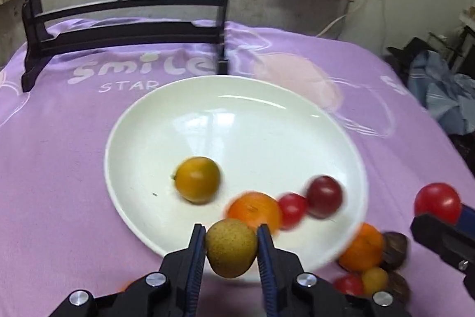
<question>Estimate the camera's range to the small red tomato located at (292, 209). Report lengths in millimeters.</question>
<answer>From where the picture was taken, the small red tomato located at (292, 209) is about 201 millimeters away.</answer>
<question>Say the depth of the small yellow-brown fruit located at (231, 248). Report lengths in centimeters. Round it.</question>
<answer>In camera coordinates, the small yellow-brown fruit located at (231, 248) has a depth of 11 centimeters.</answer>
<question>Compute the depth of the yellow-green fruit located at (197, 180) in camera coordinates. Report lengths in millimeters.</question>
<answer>The range from the camera to the yellow-green fruit located at (197, 180) is 201 millimeters.</answer>
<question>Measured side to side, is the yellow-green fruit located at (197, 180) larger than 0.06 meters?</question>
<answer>No.</answer>
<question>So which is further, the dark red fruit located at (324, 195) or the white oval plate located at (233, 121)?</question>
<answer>Of the dark red fruit located at (324, 195) and the white oval plate located at (233, 121), the one with the larger depth is the white oval plate.</answer>
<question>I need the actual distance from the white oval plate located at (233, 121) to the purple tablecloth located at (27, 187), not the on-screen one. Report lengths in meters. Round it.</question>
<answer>As the crow flies, the white oval plate located at (233, 121) to the purple tablecloth located at (27, 187) is 0.25 meters.</answer>
